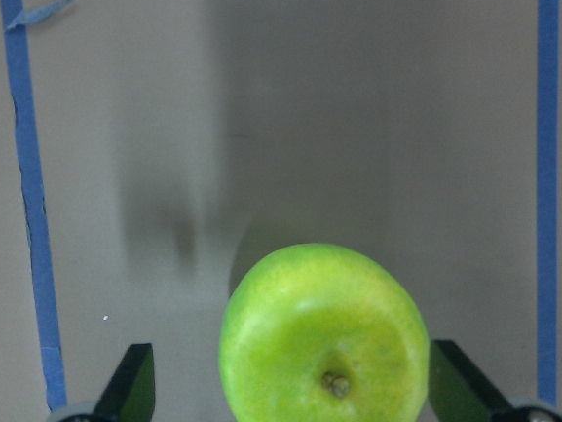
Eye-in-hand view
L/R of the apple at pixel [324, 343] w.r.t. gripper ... Right.
